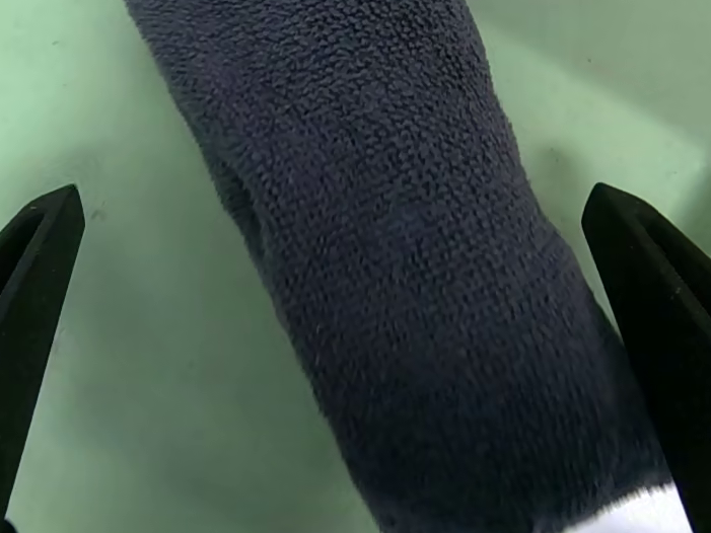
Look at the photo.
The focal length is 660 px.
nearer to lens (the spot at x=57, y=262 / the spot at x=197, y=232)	The spot at x=57, y=262
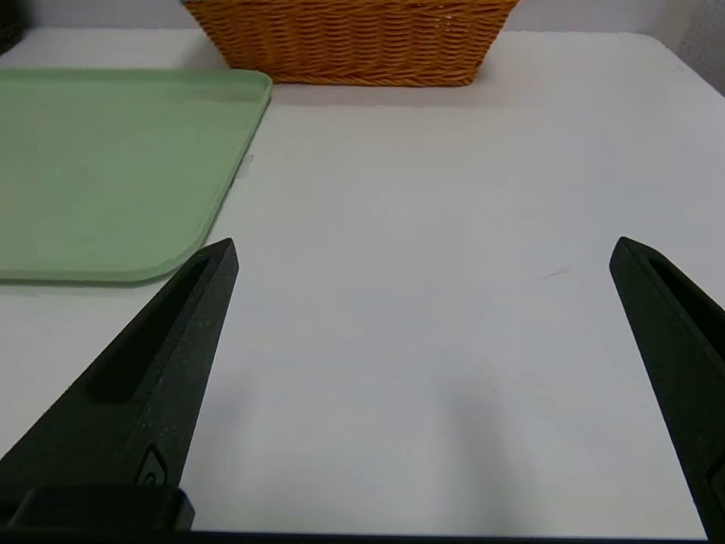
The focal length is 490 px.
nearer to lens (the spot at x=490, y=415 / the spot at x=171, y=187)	The spot at x=490, y=415
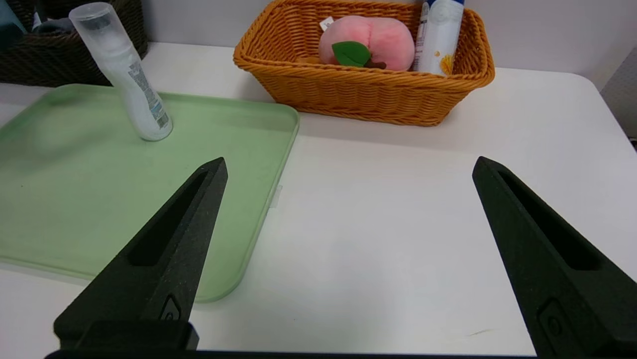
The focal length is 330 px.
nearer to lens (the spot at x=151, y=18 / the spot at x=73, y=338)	The spot at x=73, y=338
